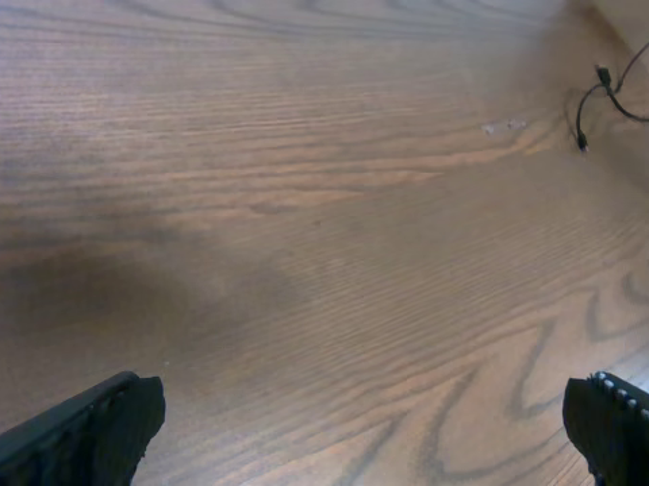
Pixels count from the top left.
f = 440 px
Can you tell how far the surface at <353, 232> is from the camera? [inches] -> 14.8
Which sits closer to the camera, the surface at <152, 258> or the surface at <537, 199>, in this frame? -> surface at <152, 258>
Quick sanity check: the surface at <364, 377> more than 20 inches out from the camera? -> no
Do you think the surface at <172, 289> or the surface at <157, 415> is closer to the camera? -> surface at <157, 415>
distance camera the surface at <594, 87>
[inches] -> 26.1
